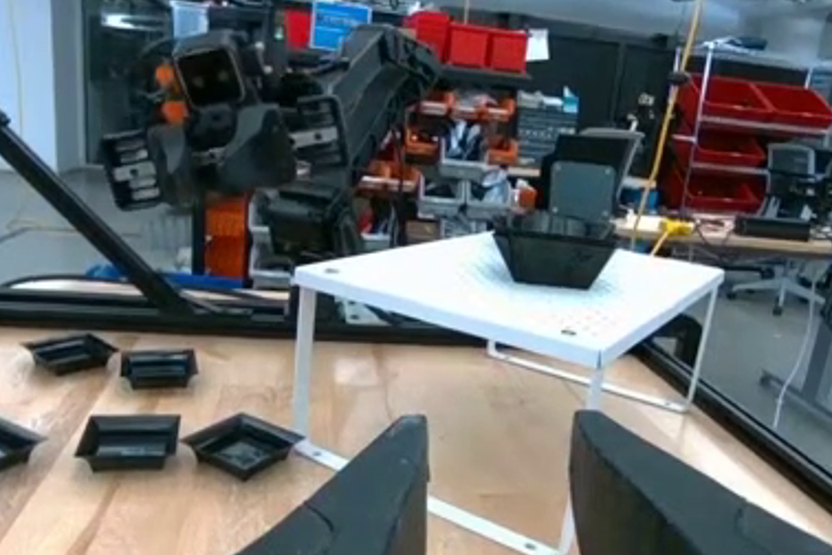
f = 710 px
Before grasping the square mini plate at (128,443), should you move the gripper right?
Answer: no
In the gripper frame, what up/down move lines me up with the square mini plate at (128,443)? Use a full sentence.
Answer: The gripper's vertical error to the square mini plate at (128,443), expressed in its own frame, is 19.4 centimeters down.
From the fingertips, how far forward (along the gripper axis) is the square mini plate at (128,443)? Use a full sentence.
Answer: Counting only the direction the gripper points, the square mini plate at (128,443) is ahead of the jaw tips by 32.5 centimeters.
